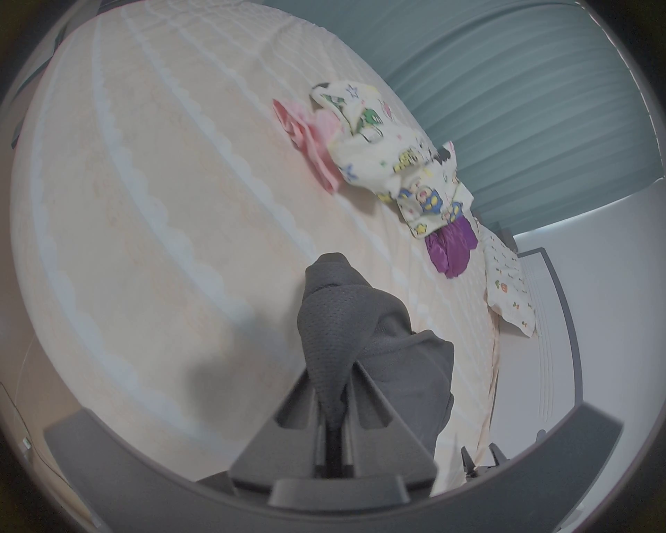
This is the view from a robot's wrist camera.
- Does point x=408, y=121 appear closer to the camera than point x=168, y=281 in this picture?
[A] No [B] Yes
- [A]
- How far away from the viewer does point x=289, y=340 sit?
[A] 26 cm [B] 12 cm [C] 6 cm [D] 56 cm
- [B]
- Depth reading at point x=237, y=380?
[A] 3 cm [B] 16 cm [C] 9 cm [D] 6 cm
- [C]
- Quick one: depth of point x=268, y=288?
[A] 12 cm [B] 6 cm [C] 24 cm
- [A]
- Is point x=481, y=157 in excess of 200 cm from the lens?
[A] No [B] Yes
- [A]
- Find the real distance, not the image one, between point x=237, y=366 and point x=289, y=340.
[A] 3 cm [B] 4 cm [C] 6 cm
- [B]
